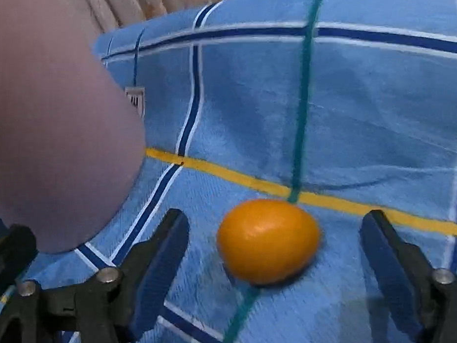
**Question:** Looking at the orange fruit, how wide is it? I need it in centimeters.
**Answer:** 4.4 cm.

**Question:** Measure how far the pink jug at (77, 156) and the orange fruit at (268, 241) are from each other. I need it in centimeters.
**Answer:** 11.4 cm.

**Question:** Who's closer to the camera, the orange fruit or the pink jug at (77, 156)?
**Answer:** The orange fruit.

